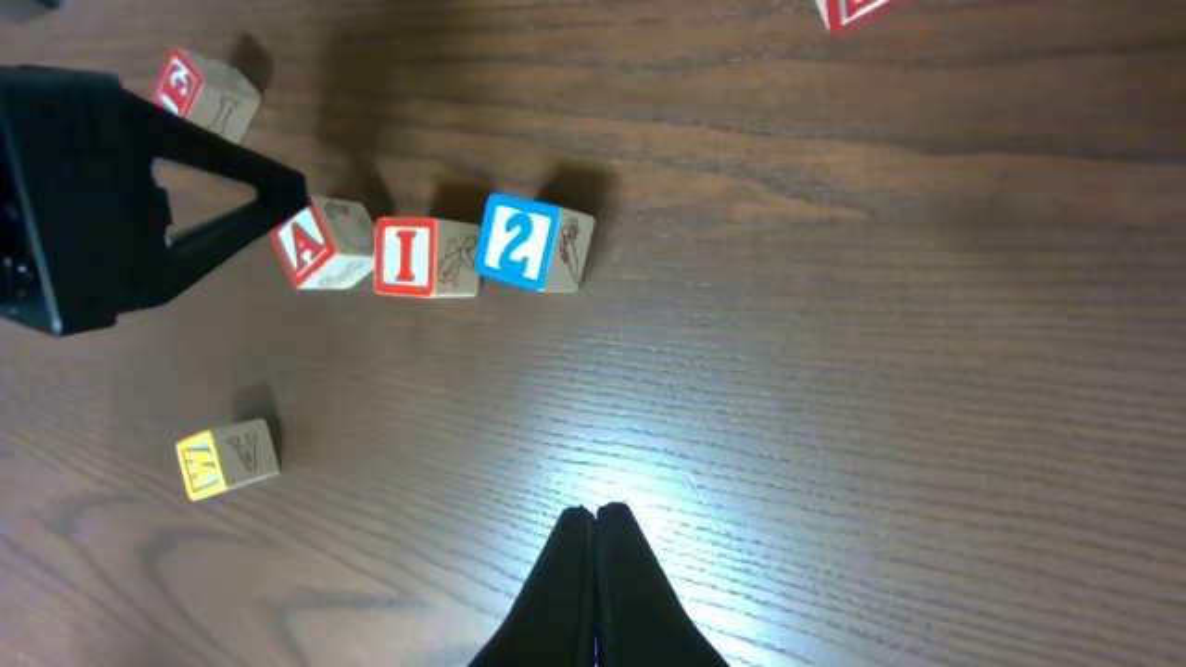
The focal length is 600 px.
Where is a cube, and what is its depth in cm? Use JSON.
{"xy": [323, 241], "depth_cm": 24.5}
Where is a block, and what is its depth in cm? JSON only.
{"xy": [225, 454], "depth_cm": 28.7}
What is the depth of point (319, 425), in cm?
29.6
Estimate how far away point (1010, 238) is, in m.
0.176
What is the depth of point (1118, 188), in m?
0.165
